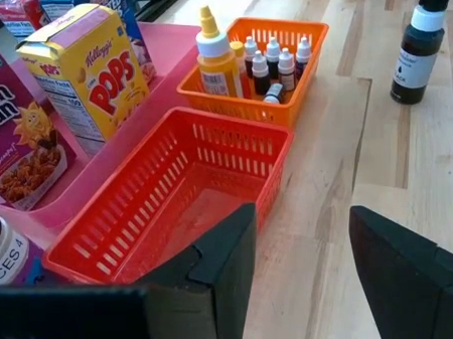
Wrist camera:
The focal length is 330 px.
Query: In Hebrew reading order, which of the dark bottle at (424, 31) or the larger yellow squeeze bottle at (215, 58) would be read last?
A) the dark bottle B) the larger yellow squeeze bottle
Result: B
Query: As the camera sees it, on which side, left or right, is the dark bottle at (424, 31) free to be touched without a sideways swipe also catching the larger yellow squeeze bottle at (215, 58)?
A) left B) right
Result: B
